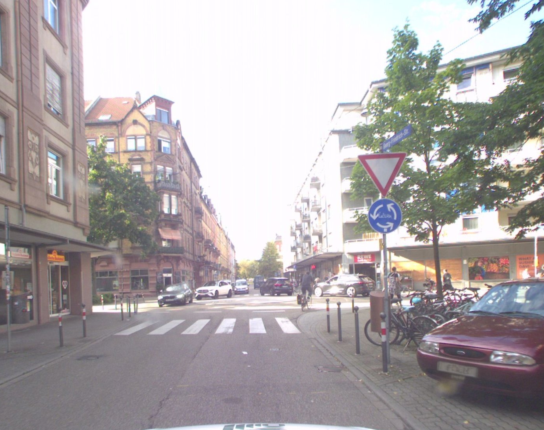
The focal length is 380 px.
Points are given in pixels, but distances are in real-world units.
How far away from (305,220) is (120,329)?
40.9 m

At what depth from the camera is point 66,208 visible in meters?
16.4

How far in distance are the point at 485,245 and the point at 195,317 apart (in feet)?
81.0

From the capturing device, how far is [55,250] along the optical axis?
52.1 feet

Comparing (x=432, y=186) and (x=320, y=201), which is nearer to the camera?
(x=432, y=186)

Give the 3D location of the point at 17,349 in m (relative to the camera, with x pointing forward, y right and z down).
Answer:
(8.02, -5.87, 3.02)

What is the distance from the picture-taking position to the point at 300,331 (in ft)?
35.0

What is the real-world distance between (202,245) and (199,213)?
778cm

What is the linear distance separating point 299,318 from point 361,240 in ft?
73.5

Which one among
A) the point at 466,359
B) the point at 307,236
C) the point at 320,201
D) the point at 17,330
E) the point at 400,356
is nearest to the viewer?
the point at 466,359

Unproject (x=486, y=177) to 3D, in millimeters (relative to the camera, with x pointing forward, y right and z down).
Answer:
(9834, 5152, -822)

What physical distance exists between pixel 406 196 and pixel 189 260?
38901 mm

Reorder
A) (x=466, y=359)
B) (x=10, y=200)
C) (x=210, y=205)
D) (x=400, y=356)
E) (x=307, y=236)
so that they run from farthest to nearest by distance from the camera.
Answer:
(x=210, y=205)
(x=307, y=236)
(x=10, y=200)
(x=400, y=356)
(x=466, y=359)

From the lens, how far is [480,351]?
420cm

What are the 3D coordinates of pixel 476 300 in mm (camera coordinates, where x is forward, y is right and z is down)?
(5721, 3025, 1282)

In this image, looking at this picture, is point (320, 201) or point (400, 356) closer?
point (400, 356)

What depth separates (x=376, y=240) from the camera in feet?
110

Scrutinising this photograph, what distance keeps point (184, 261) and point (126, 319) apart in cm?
2888

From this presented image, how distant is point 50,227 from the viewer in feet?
49.0

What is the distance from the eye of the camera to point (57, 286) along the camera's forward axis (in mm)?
16367

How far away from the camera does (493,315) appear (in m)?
4.90

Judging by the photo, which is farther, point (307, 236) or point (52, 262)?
point (307, 236)

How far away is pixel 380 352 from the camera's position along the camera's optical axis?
6.96 metres
